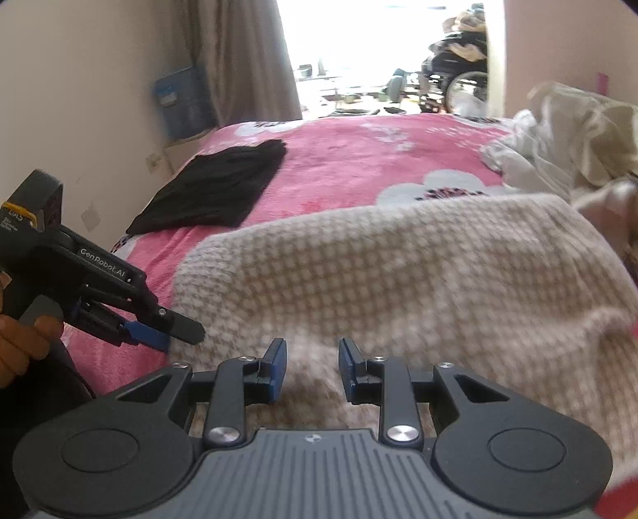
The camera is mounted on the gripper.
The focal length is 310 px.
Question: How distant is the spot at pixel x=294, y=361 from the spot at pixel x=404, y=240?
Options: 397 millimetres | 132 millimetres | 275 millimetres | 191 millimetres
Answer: 132 millimetres

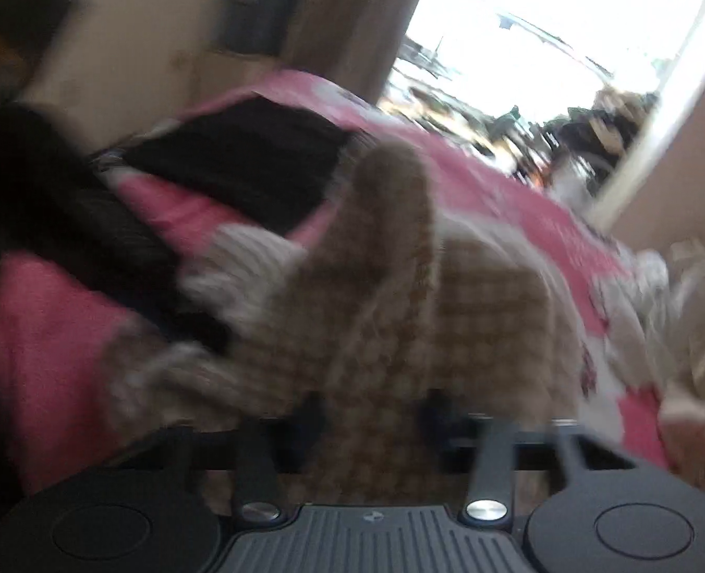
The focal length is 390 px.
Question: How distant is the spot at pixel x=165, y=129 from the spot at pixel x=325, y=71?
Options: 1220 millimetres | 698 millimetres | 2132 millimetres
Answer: 1220 millimetres

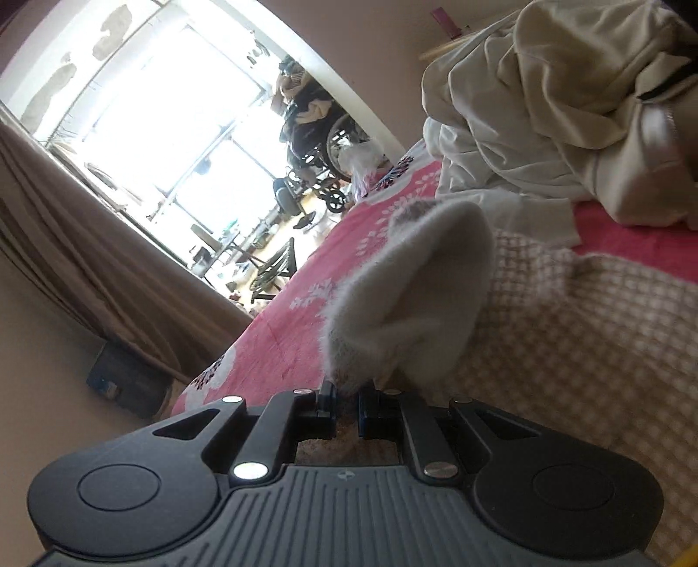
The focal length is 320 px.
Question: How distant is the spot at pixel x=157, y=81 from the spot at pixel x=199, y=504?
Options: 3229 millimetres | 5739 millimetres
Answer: 3229 millimetres

